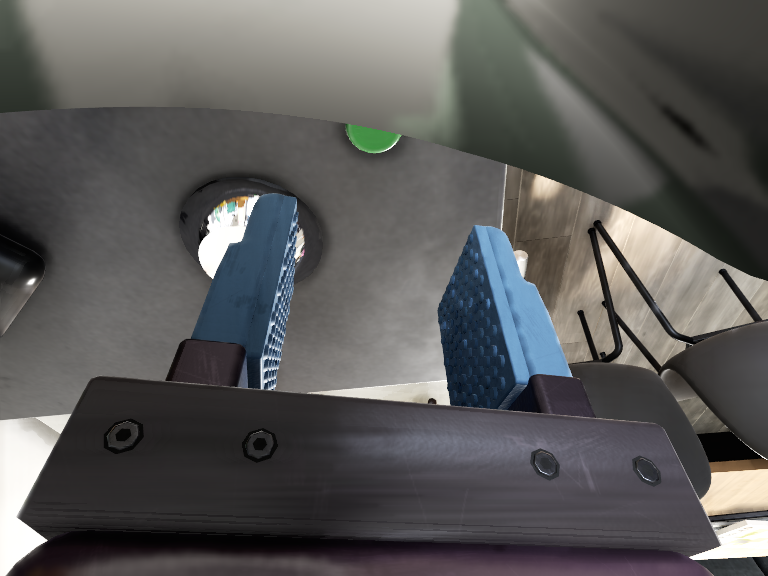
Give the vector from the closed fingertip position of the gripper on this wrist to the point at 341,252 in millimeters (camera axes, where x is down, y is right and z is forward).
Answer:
(-13, -23, 127)

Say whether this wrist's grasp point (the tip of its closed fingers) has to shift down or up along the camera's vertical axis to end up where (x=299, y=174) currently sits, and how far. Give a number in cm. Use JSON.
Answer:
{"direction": "up", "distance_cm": 5.0}

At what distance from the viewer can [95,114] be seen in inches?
7.67

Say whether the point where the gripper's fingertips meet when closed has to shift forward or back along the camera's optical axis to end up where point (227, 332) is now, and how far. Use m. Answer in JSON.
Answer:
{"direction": "back", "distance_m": 0.052}

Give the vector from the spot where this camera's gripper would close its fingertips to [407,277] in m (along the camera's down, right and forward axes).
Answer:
(0.002, 0.018, 0.143)

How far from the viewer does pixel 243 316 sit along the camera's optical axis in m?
0.082

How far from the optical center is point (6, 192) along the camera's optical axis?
0.223m

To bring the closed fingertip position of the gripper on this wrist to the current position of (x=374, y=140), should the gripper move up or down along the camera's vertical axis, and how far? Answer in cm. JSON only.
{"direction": "up", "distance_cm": 5.9}

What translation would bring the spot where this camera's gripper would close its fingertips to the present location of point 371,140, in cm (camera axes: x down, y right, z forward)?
(-5.9, -0.3, 6.4)

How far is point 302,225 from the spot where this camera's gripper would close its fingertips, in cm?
11.1

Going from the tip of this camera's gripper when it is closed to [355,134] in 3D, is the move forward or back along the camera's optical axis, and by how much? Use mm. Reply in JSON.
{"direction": "forward", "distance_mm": 62}

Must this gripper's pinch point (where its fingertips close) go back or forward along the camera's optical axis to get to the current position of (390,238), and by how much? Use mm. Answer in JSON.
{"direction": "forward", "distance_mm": 120}

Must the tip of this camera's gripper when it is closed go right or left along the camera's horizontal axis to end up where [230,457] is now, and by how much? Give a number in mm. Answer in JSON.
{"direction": "left", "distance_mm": 18}

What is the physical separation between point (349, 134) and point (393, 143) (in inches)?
0.81

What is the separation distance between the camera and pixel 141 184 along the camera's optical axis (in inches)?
8.72

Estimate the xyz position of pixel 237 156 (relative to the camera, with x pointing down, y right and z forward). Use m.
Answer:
(-0.065, -0.073, 0.211)

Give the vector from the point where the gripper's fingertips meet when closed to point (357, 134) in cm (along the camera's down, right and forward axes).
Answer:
(-6.1, -1.0, 6.2)

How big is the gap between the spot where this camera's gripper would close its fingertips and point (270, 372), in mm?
51

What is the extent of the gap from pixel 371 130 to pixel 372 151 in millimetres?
10
